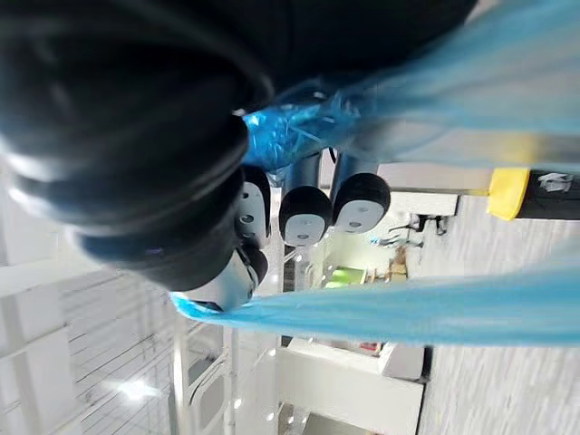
pixel column 140, row 237 or pixel column 516, row 394 in front:
pixel column 140, row 237
more distant: pixel column 235, row 259 or pixel column 178, row 239:
pixel column 235, row 259
distance camera to pixel column 410, row 322:
14 centimetres
